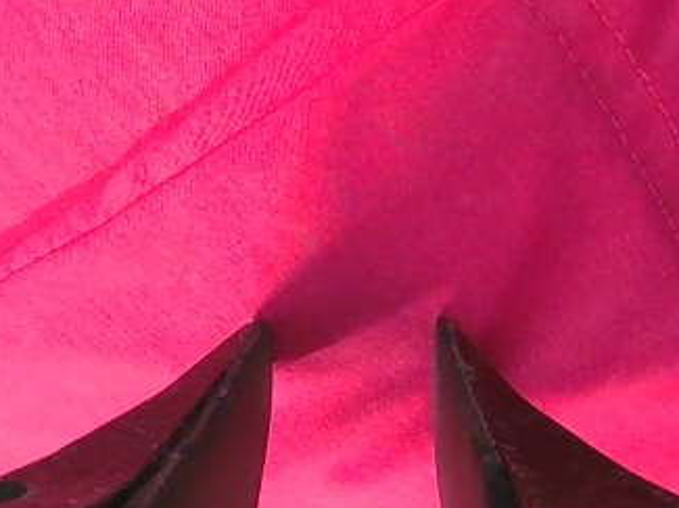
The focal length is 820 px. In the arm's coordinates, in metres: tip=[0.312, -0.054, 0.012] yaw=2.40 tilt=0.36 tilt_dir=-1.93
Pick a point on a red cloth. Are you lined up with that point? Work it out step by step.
Red cloth: at (103, 53)
Going straight down, the gripper lands at: (352, 332)
Error right in the image ≈ -0.039 m
Error up in the image ≈ 0.052 m
Image right, in the arm's axes = (cos(yaw), sin(yaw)) = (cos(2.40), sin(2.40)) = (-0.737, 0.675)
Image up, in the arm's axes = (-sin(yaw), cos(yaw)) = (-0.675, -0.737)
Move = error right * image right + error up * image up = -0.039 * (-0.737, 0.675) + 0.052 * (-0.675, -0.737) = (-0.006, -0.065) m
Goal = tip + move = (0.312, -0.054) + (-0.006, -0.065) = (0.306, -0.119) m
Distance to move = sqrt((-0.006)^2 + (-0.065)^2) = 0.065 m
Lined up (within 0.02 m)? 0.065 >= 0.02, so no
